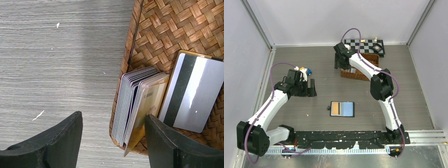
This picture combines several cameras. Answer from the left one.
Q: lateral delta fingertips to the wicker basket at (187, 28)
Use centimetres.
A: My estimate is 7.8 cm to the right.
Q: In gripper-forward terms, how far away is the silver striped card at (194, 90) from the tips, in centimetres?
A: 4.6 cm from the fingertips.
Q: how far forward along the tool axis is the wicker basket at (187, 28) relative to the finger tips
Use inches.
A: 3.6 in along the approach axis.
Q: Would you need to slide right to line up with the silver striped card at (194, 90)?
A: yes
